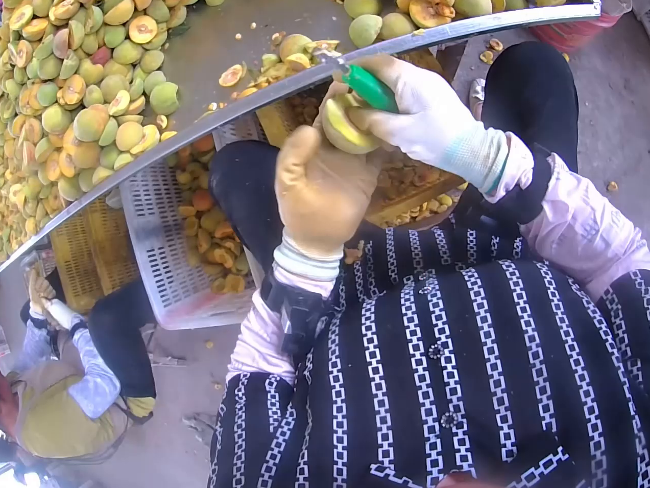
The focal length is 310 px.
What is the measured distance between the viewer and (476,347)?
0.200 m

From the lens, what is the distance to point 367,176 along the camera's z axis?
0.300m

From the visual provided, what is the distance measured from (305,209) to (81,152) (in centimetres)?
50.0

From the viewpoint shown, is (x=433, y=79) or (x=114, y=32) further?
(x=114, y=32)

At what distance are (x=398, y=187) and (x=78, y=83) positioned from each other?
0.728 meters

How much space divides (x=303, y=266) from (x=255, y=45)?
38.0 cm

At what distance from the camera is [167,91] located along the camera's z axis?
45.6 centimetres

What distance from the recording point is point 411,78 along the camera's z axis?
203mm

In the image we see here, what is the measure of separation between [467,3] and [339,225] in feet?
1.136

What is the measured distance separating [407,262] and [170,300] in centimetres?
68.9

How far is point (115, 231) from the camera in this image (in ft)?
2.987

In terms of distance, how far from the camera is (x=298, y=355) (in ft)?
0.976

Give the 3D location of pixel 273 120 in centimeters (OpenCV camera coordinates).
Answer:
(-10.2, -24.7, 59.0)

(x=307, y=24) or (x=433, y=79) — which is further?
(x=307, y=24)

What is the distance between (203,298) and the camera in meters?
0.892

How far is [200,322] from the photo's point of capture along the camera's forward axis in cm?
70.5

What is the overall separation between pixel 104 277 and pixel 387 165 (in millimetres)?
911

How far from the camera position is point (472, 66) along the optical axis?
2.256ft

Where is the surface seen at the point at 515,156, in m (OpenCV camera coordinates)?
(0.148, -0.065, 0.203)

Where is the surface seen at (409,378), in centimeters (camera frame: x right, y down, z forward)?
(6.1, 9.7, 20.5)
